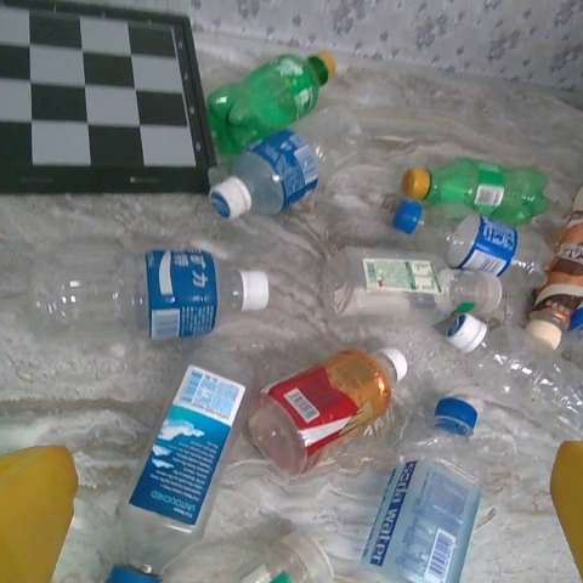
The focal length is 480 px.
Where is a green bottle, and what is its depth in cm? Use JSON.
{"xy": [502, 193], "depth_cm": 47.9}
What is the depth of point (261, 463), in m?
0.35
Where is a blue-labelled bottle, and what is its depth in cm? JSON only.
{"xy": [424, 522], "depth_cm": 31.5}
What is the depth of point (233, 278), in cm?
35.4
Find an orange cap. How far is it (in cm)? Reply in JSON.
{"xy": [415, 182], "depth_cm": 46.7}
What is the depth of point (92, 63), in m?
0.40
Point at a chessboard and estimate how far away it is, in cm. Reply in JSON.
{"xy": [49, 96], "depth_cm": 37.6}
